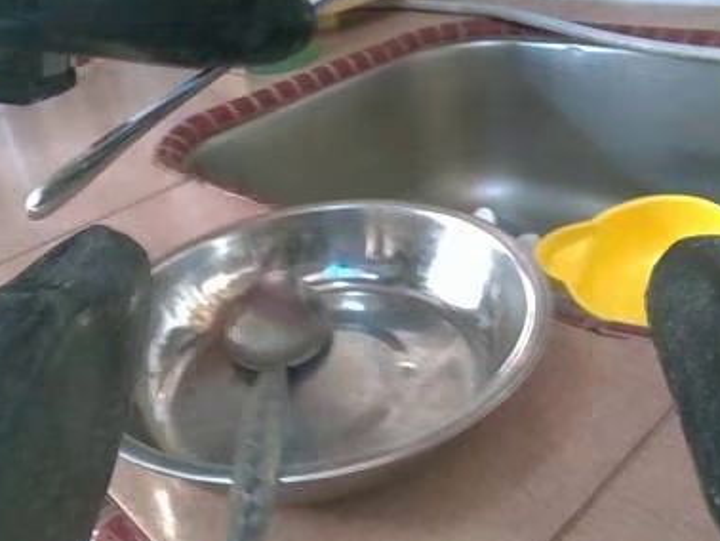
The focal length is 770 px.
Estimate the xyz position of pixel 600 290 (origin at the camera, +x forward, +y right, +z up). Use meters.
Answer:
(0.488, 0.152, -0.012)

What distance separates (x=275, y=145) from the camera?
1.849ft

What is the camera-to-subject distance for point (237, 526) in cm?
19.4

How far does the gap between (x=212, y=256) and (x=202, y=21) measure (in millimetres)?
110

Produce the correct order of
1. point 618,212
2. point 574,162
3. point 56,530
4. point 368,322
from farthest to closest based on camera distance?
point 574,162, point 618,212, point 368,322, point 56,530

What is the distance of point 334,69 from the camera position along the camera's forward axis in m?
0.60

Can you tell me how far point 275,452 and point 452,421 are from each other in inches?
2.35

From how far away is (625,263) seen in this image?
1.627ft

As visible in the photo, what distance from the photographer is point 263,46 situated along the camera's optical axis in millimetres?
205

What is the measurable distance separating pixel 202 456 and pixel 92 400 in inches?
6.26

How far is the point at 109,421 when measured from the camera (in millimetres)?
83

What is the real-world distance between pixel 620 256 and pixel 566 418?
0.986ft

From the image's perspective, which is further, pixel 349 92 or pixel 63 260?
pixel 349 92

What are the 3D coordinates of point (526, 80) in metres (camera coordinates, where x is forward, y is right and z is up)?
(0.626, 0.138, 0.158)

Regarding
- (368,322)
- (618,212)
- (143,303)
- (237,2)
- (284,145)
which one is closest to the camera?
(143,303)

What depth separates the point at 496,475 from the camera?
209mm

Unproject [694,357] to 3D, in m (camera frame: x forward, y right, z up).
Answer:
(0.087, 0.038, -0.010)

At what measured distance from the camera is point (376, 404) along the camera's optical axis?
241 mm

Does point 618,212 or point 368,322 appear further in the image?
point 618,212

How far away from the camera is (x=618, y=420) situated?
0.22 meters

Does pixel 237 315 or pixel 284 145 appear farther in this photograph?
pixel 284 145

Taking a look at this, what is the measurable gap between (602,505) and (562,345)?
0.221ft

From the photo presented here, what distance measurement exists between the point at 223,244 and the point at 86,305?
8.57 inches
